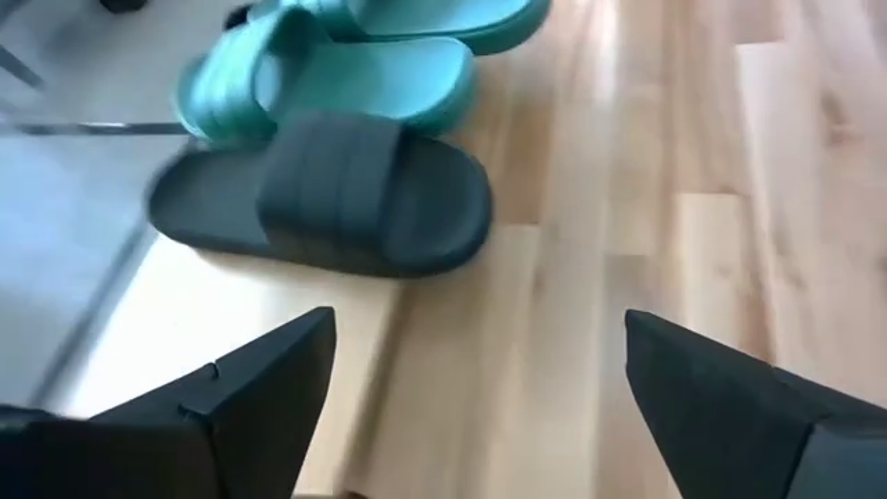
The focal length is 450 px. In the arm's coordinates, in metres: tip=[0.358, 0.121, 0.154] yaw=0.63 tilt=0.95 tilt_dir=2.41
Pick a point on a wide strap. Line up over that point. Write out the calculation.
Wide strap: at (330, 160)
Going straight down, the gripper lands at: (548, 445)
Gap right in the picture ≈ -0.090 m
Gap up in the picture ≈ 0.129 m
Picture right, in the arm's axes = (cos(yaw), sin(yaw)) = (cos(0.63), sin(0.63)) = (0.808, 0.589)
Picture up, in the arm's axes = (-sin(yaw), cos(yaw)) = (-0.589, 0.808)
Move = gap right * picture right + gap up * picture up = -0.090 * (0.808, 0.589) + 0.129 * (-0.589, 0.808) = (-0.149, 0.051) m
New position = tip + move = (0.358, 0.121) + (-0.149, 0.051) = (0.209, 0.172) m
Distance to move = sqrt((-0.149)^2 + 0.051^2) = 0.157 m
Lined up already (within 0.02 m)? 0.157 >= 0.02, so no
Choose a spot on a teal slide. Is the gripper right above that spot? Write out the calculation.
Teal slide: at (275, 71)
Going straight down, the gripper lands at: (548, 445)
Gap right in the picture ≈ -0.156 m
Gap up in the picture ≈ 0.241 m
Picture right, in the arm's axes = (cos(yaw), sin(yaw)) = (cos(0.63), sin(0.63)) = (0.808, 0.589)
Picture up, in the arm's axes = (-sin(yaw), cos(yaw)) = (-0.589, 0.808)
Move = gap right * picture right + gap up * picture up = -0.156 * (0.808, 0.589) + 0.241 * (-0.589, 0.808) = (-0.268, 0.103) m
New position = tip + move = (0.358, 0.121) + (-0.268, 0.103) = (0.090, 0.224) m
Distance to move = sqrt((-0.268)^2 + 0.103^2) = 0.287 m
Lined up (within 0.02 m)? 0.287 >= 0.02, so no
